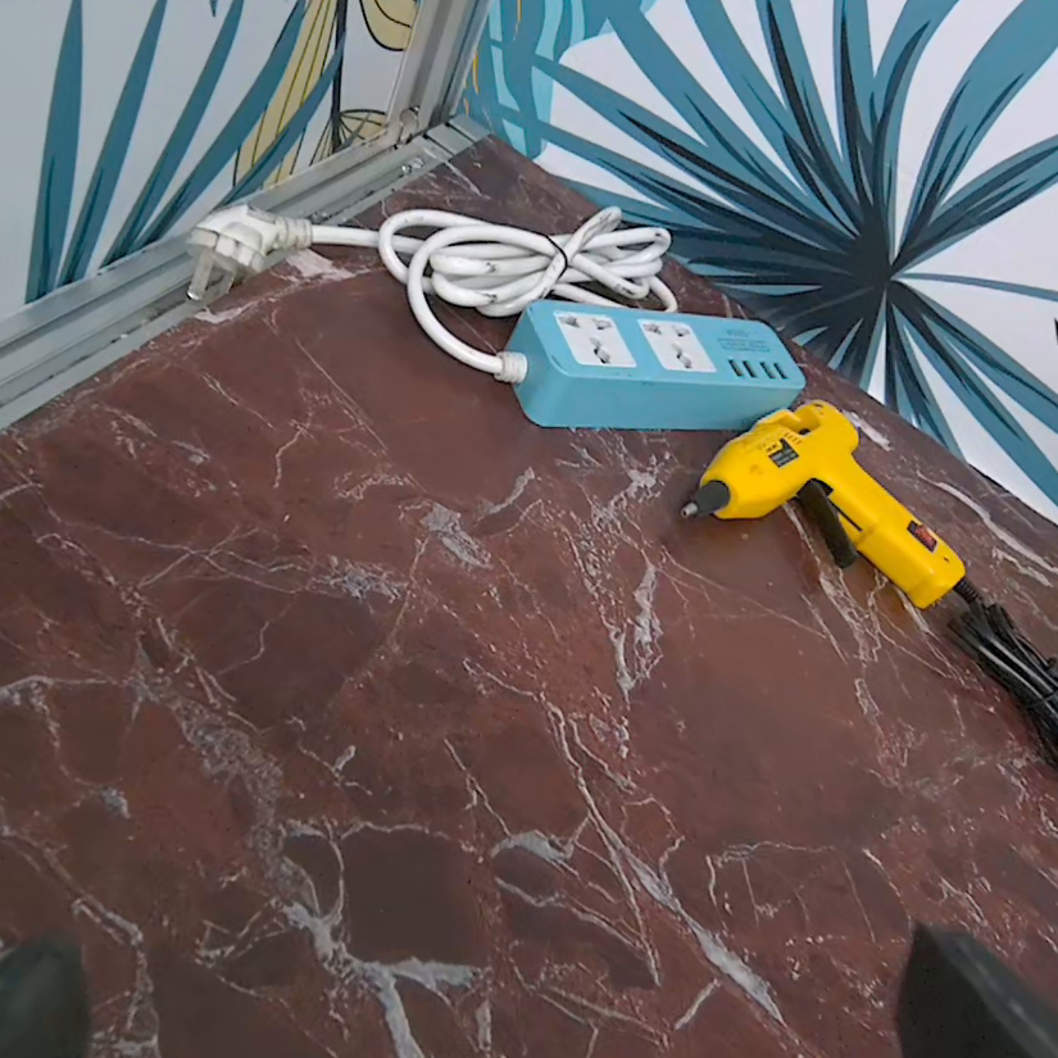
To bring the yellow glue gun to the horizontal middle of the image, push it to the left.
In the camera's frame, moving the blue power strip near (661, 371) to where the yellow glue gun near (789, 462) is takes 2.4 inches to the right, 1.6 inches down and 0.1 inches back.
